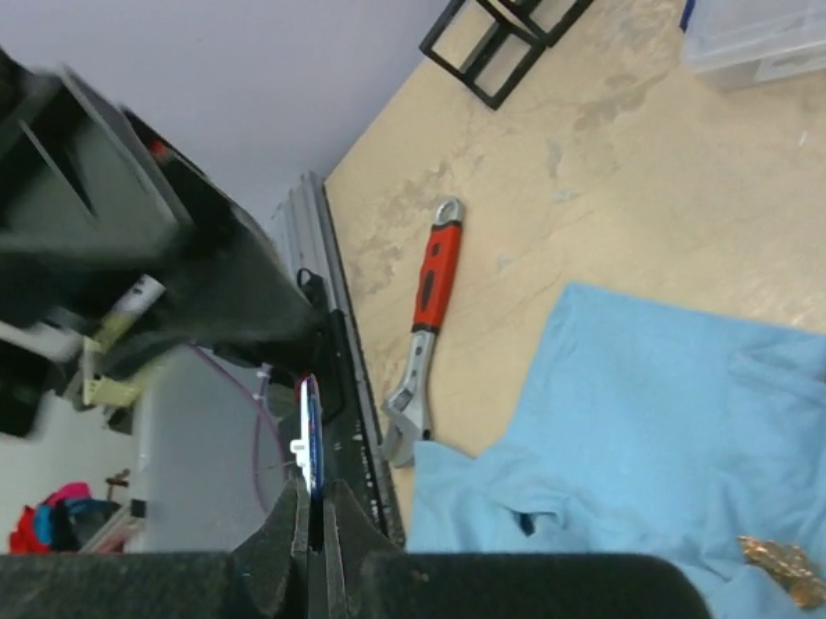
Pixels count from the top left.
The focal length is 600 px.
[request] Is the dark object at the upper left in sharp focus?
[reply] It looks blurry, while the tabletop is clearer.
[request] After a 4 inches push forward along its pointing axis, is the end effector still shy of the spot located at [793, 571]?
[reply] no
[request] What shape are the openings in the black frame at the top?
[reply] Roughly rectangular
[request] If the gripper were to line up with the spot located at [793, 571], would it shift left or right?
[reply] right
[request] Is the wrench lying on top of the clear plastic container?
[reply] No, it's on the tabletop.
